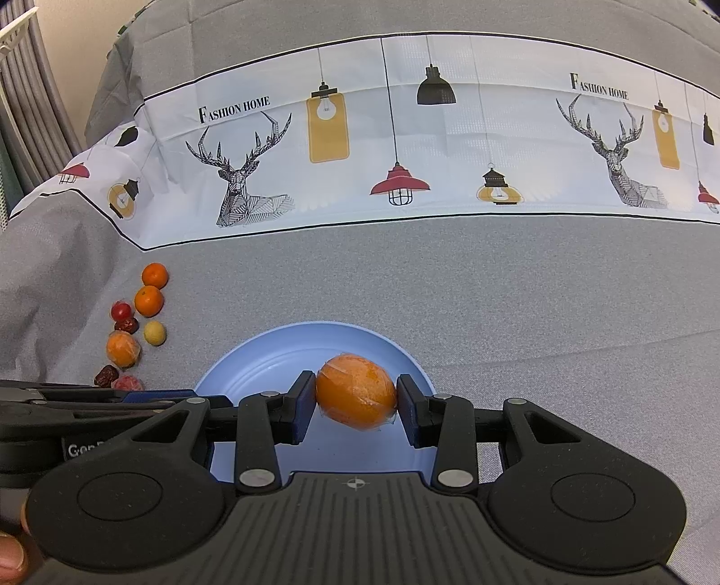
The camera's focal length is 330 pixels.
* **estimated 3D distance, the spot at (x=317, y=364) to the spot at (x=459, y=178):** 33 cm
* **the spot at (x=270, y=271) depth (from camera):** 38 cm
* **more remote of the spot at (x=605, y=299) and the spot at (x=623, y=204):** the spot at (x=623, y=204)
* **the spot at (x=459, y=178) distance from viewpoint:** 43 cm
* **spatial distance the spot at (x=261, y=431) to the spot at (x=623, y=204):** 55 cm
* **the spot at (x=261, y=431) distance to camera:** 8 cm
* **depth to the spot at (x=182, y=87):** 43 cm
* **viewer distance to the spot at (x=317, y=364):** 27 cm
